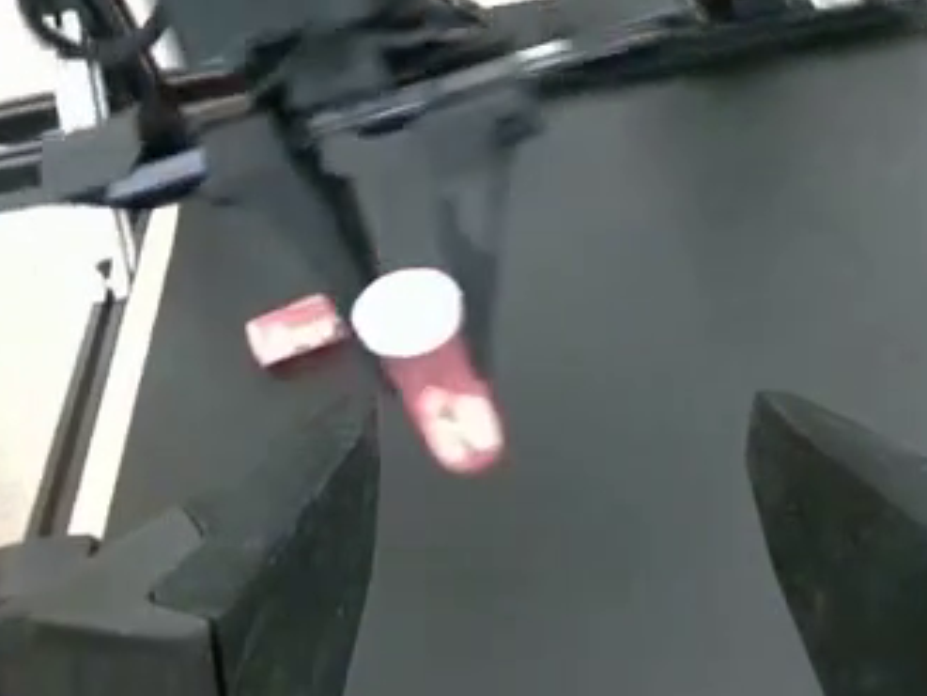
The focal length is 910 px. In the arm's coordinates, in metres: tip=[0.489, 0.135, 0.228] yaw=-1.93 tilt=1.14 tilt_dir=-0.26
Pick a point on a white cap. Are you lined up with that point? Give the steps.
White cap: pixel (409, 305)
Where the gripper would land if lowered straight down: below the picture
Gap right in the picture ≈ -0.047 m
Gap up in the picture ≈ 0.101 m
Picture right, in the arm's axes = (cos(yaw), sin(yaw)) = (cos(-1.93), sin(-1.93)) = (-0.352, -0.936)
Picture up, in the arm's axes = (-sin(yaw), cos(yaw)) = (0.936, -0.352)
Move = gap right × picture right + gap up × picture up = -0.047 × (-0.352, -0.936) + 0.101 × (0.936, -0.352) = (0.111, 0.008) m
Goal = tip + move = (0.489, 0.135) + (0.111, 0.008) = (0.600, 0.143) m
Length of the move = √(0.111² + 0.008²) = 0.111 m
Lined up (within 0.02 m)? 0.111 ≥ 0.02, so no
